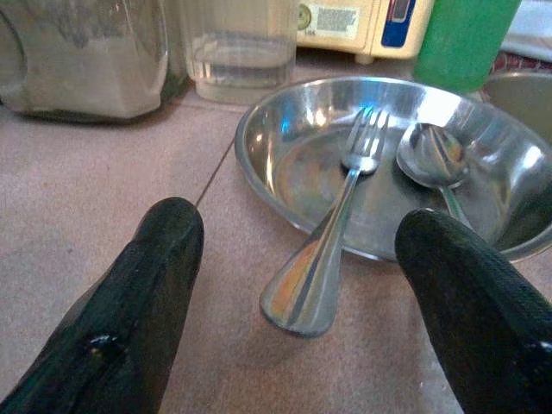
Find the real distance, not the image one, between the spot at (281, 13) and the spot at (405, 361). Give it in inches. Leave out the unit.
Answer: 9.5
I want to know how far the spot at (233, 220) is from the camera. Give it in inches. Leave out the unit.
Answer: 6.9
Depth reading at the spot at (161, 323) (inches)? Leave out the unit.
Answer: 2.6
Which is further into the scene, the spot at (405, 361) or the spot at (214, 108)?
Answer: spot at (214, 108)
